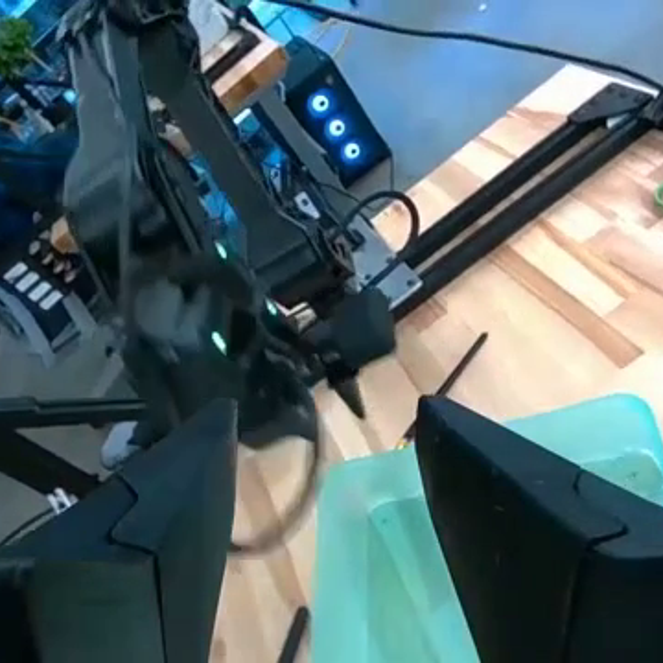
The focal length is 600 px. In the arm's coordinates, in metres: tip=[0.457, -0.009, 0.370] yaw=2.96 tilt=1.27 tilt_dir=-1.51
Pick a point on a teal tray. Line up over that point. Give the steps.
Teal tray: pixel (406, 564)
Spot straight below the gripper: below the picture
Error right in the picture: about -0.165 m
Error up in the picture: about 0.160 m
Picture right, in the arm's axes = (cos(yaw), sin(yaw)) = (cos(2.96), sin(2.96)) = (-0.984, 0.181)
Picture up, in the arm's axes = (-sin(yaw), cos(yaw)) = (-0.181, -0.984)
Move = error right * picture right + error up * picture up = -0.165 * (-0.984, 0.181) + 0.160 * (-0.181, -0.984) = (0.133, -0.187) m
Goal = tip + move = (0.457, -0.009) + (0.133, -0.187) = (0.590, -0.196) m
Distance to move = sqrt(0.133^2 + (-0.187)^2) = 0.229 m
Already lined up (within 0.02 m)? 0.229 >= 0.02, so no
